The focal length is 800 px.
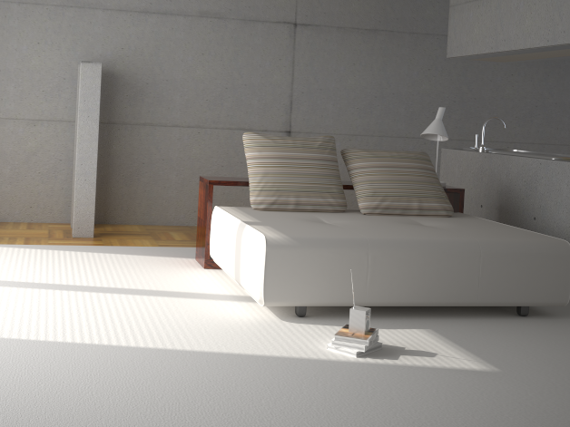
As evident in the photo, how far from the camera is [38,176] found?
8321 mm

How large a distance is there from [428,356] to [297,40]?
5225 mm

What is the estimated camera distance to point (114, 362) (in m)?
4.00

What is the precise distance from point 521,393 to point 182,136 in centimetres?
546

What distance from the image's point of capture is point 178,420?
3.34m

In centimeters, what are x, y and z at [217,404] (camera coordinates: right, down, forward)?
(-29, 82, 354)

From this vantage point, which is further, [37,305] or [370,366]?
[37,305]

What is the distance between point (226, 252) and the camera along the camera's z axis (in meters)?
5.86

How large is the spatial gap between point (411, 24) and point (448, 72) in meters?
0.73

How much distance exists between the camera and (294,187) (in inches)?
248

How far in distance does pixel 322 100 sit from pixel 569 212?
3351 millimetres

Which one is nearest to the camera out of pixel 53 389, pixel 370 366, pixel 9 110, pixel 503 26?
pixel 53 389

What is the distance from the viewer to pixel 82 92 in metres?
7.42

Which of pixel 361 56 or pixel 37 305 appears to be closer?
pixel 37 305

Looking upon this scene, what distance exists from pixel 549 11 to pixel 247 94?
11.0ft

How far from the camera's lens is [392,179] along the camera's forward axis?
21.4 ft

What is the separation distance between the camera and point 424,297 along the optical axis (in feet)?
17.3

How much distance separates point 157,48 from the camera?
8.50 metres

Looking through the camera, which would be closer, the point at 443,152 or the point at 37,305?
the point at 37,305

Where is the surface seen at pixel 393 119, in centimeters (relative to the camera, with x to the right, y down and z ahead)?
(126, -110, 938)

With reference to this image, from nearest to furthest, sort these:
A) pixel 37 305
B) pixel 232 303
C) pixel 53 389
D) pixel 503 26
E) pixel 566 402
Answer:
pixel 53 389, pixel 566 402, pixel 37 305, pixel 232 303, pixel 503 26

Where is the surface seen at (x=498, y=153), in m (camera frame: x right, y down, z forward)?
(2.01, -0.57, 7.74)

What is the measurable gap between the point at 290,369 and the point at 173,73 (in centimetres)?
518
